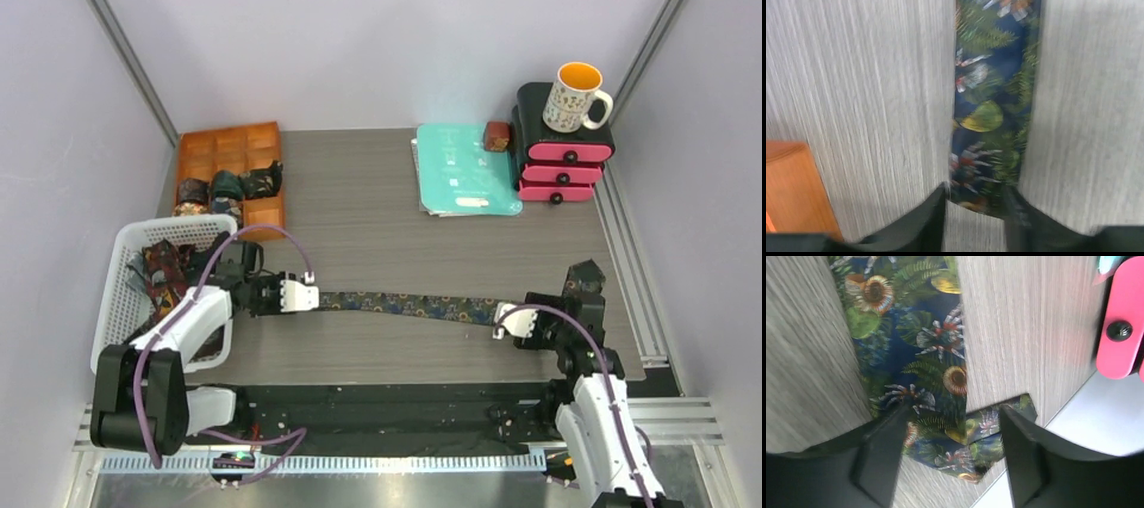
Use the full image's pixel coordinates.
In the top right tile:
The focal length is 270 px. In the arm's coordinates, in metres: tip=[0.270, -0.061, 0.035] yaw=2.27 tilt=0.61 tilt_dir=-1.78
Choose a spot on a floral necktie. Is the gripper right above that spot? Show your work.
Floral necktie: pixel (992, 94)
Spot straight below the gripper: (977, 189)
Offset right in the picture ≈ 0.005 m
Offset up in the picture ≈ 0.052 m
Picture right, in the arm's axes = (cos(yaw), sin(yaw)) = (cos(2.27), sin(2.27)) = (-0.644, 0.765)
Picture up, in the arm's axes = (-sin(yaw), cos(yaw)) = (-0.765, -0.644)
Move = offset right × picture right + offset up × picture up = 0.005 × (-0.644, 0.765) + 0.052 × (-0.765, -0.644) = (-0.043, -0.030) m
New position = tip + move = (0.270, -0.061) + (-0.043, -0.030) = (0.227, -0.091) m
Length of the move = √((-0.043)² + (-0.030)²) = 0.052 m
Lined up (within 0.02 m)? 0.052 ≥ 0.02, so no
